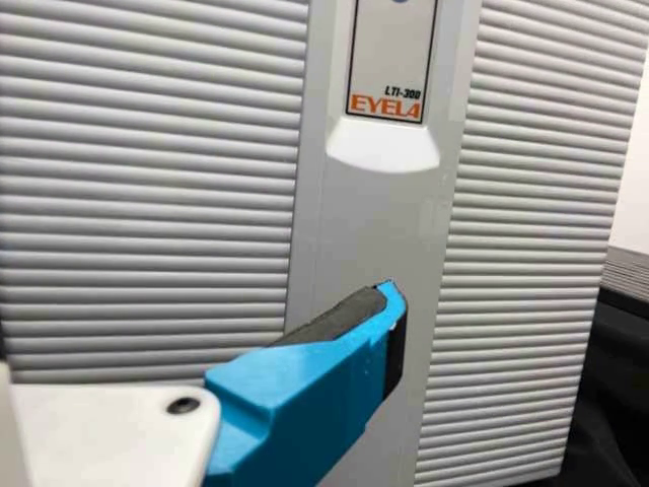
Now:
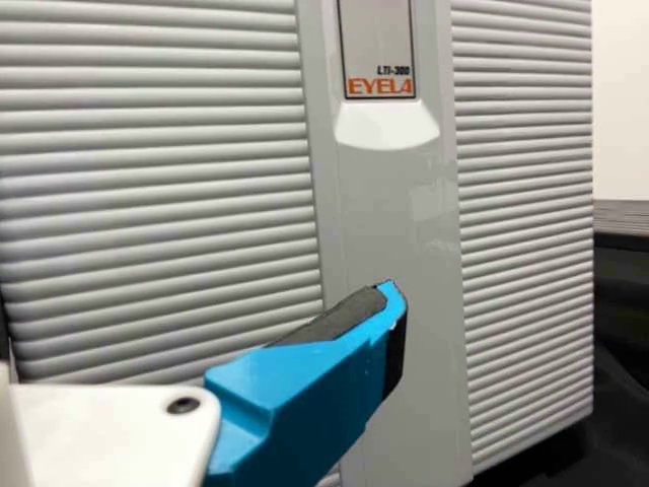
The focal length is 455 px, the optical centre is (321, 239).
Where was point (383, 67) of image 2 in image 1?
[392, 88]
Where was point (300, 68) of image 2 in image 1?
[303, 77]
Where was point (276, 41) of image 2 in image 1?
[282, 47]
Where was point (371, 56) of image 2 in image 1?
[381, 74]
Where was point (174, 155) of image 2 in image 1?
[162, 143]
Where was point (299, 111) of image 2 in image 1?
[294, 118]
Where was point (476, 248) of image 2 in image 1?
[458, 284]
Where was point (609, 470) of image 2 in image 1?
out of view
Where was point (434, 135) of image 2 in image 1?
[433, 164]
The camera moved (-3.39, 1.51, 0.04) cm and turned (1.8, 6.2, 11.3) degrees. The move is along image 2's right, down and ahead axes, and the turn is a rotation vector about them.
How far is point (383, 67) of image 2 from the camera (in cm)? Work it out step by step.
Same point in image 1: (392, 88)
Lens distortion: small
Corrected for the turn = (392, 88) rotated by (-1.8, -6.2, -11.3) degrees = (313, 99)
Parallax in x = 313 - 383 = -70 px
Pixels from centre = 313 - 321 = -8 px
Depth = (focal length · move right - pixels from centre · move ahead) / parallax = (455 · (-3.39) - (-8) · 0.04) / (-70) = (-1542.45 - (-0.32)) / (-70) = -1542.13 / (-70) = 22.0 cm
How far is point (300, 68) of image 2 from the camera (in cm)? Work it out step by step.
Same point in image 1: (303, 77)
Lens distortion: small
Corrected for the turn = (303, 77) rotated by (-1.8, -6.2, -11.3) degrees = (224, 102)
Parallax in x = 224 - 300 = -76 px
Pixels from centre = 224 - 321 = -97 px
Depth = (focal length · move right - pixels from centre · move ahead) / parallax = (455 · (-3.39) - (-97) · 0.04) / (-76) = (-1542.45 - (-3.88)) / (-76) = -1538.57 / (-76) = 20.2 cm
